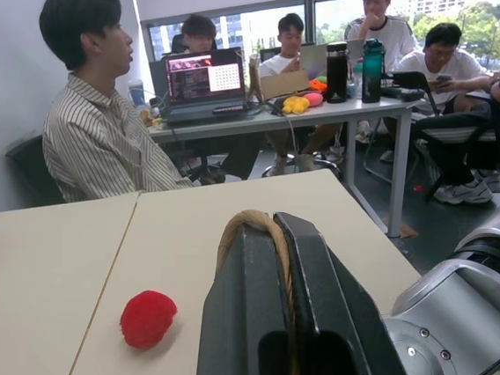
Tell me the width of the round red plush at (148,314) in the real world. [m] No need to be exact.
About 0.05 metres
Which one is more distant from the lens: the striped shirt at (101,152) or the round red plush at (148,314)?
The striped shirt
